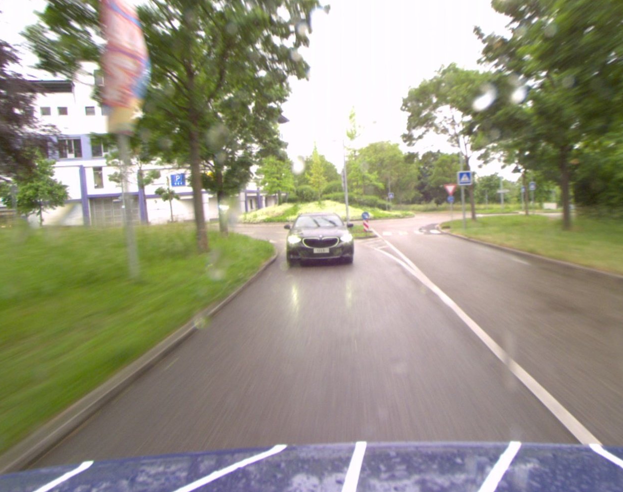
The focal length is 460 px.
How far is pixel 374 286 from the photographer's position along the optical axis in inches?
373

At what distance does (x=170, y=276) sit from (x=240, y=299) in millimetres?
2544

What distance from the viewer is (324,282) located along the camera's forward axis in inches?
415

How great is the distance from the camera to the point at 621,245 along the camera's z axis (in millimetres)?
11342

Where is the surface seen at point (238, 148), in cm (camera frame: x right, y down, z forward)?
(-370, -522, 2450)

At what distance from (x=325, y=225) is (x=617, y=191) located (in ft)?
62.0

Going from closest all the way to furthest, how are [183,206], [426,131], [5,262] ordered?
1. [5,262]
2. [426,131]
3. [183,206]

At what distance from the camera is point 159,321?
6821 millimetres

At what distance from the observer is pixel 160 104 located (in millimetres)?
10842

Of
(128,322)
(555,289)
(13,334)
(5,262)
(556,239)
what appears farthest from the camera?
(556,239)

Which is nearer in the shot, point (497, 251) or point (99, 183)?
point (497, 251)

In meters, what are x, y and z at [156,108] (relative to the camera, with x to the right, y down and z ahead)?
(-3.43, -3.15, 10.67)

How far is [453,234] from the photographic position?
23948mm

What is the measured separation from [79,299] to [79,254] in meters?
2.94

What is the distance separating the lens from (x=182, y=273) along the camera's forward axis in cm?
1103

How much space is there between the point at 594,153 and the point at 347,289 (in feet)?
87.2

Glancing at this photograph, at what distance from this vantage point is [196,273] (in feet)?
35.9

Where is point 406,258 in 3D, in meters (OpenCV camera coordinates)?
(3.07, 0.37, 14.15)

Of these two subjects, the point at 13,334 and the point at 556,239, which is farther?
the point at 556,239

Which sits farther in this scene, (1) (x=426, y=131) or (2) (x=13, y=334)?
(1) (x=426, y=131)

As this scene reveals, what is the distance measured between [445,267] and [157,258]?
294 inches

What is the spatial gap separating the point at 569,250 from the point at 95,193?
63.3m

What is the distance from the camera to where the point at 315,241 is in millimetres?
12335
